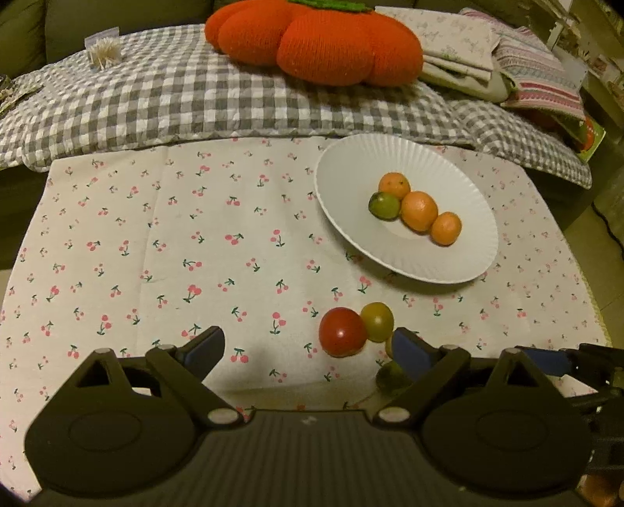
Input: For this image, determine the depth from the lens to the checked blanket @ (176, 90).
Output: Roughly 30.5 centimeters.
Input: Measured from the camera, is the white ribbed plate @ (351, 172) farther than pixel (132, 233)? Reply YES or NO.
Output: YES
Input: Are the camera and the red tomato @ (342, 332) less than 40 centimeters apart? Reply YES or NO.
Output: YES
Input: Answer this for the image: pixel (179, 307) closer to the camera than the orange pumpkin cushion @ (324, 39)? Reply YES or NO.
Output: YES
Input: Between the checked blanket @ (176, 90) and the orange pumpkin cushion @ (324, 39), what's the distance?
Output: It comes to 20.2 centimeters.
